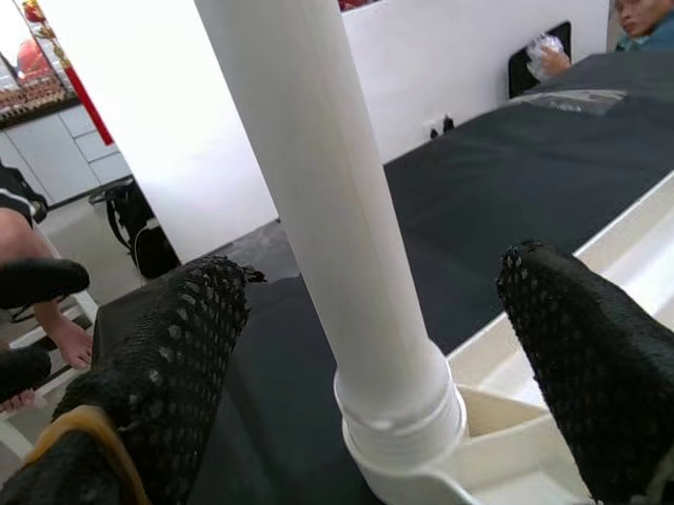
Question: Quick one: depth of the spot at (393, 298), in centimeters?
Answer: Approximately 13.6 cm

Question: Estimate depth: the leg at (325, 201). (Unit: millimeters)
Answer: Approximately 120 mm

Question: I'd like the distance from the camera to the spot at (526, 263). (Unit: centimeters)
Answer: Approximately 8.9 cm

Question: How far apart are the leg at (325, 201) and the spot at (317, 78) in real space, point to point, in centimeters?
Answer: Approximately 3.2 cm

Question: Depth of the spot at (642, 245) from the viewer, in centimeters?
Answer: Approximately 24.7 cm

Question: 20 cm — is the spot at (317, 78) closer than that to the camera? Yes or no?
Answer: Yes

